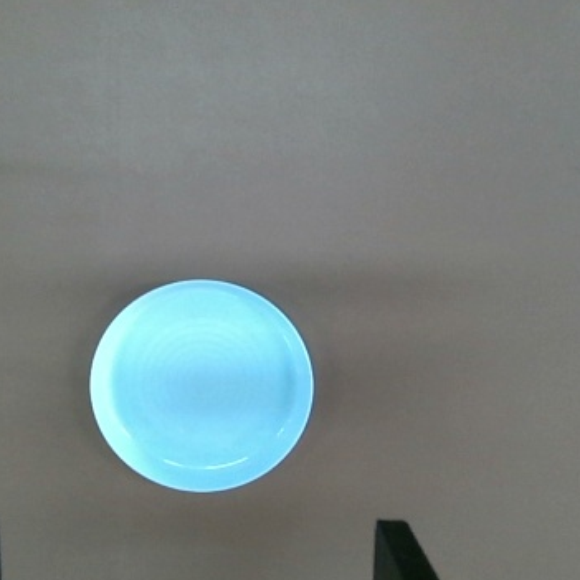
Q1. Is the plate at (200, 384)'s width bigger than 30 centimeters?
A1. no

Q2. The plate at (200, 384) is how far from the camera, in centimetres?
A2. ~55.0 centimeters

